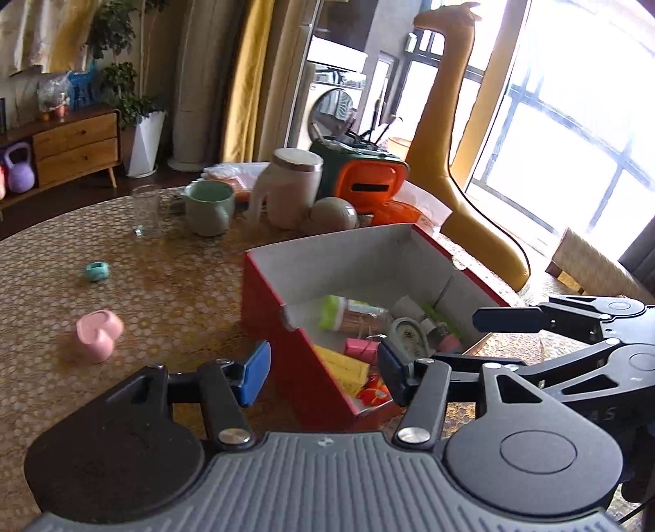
* **depth order the spot at pixel [173, 206] vs the spot at pixel [204, 41] - farther:** the spot at pixel [204, 41]
* **deeper object, the spot at pixel [77, 246] vs the spot at pixel [526, 192]:** the spot at pixel [526, 192]
* **the spot at pixel [553, 107] observed depth:** 1.68 m
* **sensor-to-spot at pixel [526, 165] distance:** 2.09 m
* **camera range to the spot at pixel [397, 91]:** 2.50 m
